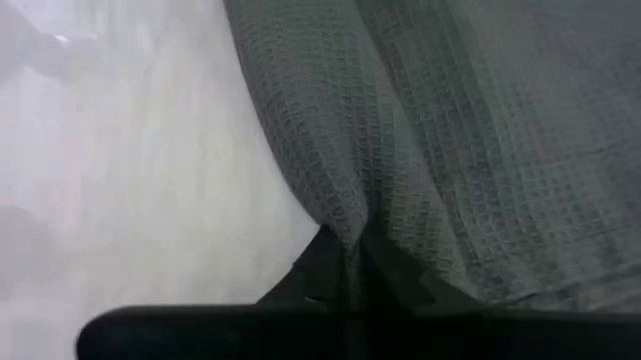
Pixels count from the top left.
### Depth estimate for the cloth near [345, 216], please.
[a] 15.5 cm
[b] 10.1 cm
b

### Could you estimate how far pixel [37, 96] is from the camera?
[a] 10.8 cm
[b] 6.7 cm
a

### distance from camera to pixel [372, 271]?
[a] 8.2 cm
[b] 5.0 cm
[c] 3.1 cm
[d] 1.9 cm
a

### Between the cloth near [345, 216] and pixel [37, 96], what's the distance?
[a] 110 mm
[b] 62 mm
a

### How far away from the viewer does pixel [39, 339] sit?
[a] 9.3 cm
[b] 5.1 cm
a

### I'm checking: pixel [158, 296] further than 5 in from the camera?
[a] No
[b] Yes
a

